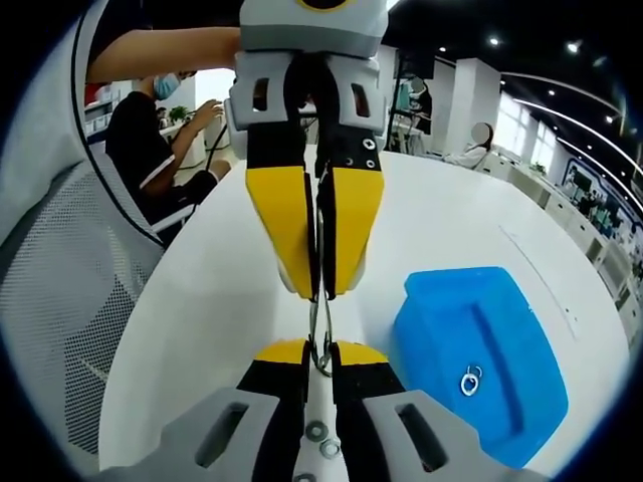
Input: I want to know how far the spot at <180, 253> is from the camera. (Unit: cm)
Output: about 21.4 cm
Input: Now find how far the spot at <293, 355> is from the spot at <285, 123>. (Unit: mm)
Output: about 100 mm
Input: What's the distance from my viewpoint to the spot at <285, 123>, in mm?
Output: about 76 mm
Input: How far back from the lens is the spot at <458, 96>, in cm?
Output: about 260.2 cm
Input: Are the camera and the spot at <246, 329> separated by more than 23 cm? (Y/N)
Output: N
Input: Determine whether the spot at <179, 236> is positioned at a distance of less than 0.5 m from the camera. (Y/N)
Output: Y
